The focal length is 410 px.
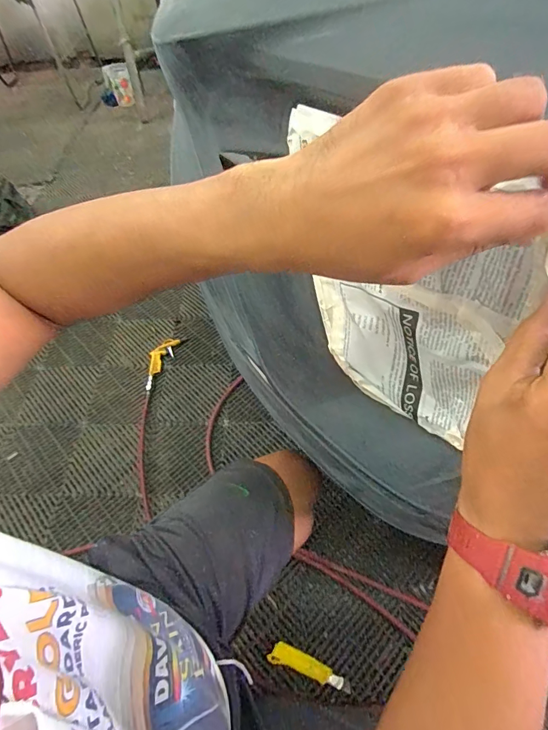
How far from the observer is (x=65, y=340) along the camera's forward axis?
130.7 centimetres

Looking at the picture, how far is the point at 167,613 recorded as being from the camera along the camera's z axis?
48.2 cm

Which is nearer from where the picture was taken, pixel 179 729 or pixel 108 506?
pixel 179 729

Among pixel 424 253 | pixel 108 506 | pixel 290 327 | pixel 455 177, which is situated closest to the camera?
pixel 455 177

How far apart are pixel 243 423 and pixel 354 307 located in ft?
2.54

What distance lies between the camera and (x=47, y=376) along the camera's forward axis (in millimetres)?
1242

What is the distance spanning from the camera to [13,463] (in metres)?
1.07

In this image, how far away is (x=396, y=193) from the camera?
0.600 feet

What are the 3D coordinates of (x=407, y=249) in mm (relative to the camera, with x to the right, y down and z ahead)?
(65, -56, 197)

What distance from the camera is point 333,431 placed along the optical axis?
1.619 ft

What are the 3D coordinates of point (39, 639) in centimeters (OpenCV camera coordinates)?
(-15.6, 18.3, 27.1)

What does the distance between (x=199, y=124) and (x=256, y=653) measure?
922mm

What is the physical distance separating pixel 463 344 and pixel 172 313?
3.924ft

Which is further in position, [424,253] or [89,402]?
[89,402]

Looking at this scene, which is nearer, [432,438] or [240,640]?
[432,438]

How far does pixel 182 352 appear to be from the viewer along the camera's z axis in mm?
1299

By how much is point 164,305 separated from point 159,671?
1178mm

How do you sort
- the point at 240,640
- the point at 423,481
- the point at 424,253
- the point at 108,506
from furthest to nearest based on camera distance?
the point at 108,506 → the point at 240,640 → the point at 423,481 → the point at 424,253

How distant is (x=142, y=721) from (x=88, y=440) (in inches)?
34.14

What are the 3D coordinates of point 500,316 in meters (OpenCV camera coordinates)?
(0.161, -0.035, 0.289)

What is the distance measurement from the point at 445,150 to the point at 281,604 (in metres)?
0.91

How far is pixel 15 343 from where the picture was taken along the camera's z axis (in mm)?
303

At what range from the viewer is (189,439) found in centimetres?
111.3
